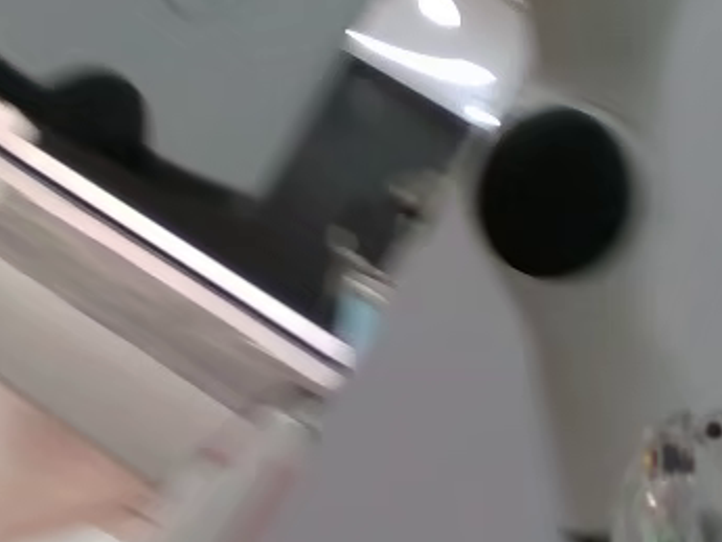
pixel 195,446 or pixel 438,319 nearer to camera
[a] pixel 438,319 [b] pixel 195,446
[a]
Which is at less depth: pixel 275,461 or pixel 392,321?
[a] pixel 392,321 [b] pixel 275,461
[a]
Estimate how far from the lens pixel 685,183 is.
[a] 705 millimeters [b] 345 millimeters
[a]
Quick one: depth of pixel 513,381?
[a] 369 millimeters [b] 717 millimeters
[b]
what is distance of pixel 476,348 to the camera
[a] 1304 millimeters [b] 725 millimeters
[b]
